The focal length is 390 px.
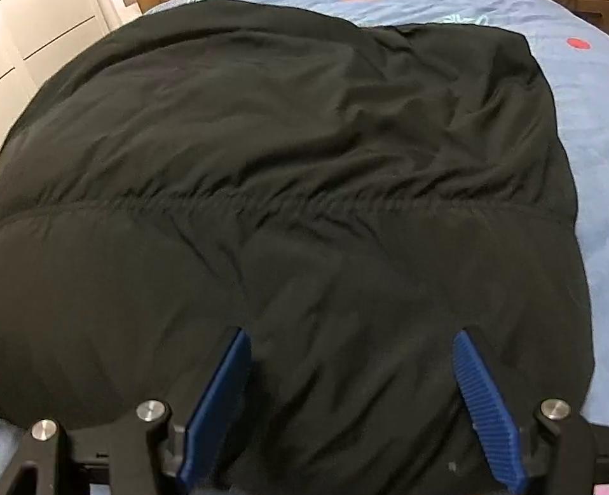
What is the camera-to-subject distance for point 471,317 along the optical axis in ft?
0.415

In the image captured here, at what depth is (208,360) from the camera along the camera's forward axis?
0.096 metres

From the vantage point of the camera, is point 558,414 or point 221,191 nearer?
point 558,414

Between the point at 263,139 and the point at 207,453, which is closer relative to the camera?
the point at 207,453

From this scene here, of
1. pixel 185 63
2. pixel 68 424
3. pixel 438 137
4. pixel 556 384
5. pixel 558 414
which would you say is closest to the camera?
pixel 558 414

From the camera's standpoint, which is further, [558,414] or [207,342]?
[207,342]

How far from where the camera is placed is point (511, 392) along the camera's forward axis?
74mm

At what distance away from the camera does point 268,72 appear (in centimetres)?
19.1

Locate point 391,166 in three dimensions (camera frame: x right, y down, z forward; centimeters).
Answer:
(3.6, -3.4, 15.8)

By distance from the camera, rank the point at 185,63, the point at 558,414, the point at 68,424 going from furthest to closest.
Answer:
the point at 185,63
the point at 68,424
the point at 558,414

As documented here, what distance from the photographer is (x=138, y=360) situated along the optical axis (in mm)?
128

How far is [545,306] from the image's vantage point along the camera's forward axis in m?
0.125

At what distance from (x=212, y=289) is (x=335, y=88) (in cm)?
11.5

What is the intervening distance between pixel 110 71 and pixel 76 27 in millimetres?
1751

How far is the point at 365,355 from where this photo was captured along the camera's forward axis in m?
0.127

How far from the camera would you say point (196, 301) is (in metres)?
0.135

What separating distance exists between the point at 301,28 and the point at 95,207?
0.159 meters

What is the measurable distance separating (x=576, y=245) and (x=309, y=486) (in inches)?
6.15

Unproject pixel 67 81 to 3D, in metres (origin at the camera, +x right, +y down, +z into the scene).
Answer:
(-0.193, -0.126, 0.248)

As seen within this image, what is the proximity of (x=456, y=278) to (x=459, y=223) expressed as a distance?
2.2cm

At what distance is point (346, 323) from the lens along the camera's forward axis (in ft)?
0.421

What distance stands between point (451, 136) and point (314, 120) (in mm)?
69

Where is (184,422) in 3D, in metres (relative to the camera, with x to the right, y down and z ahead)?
(-0.026, 0.036, 0.073)
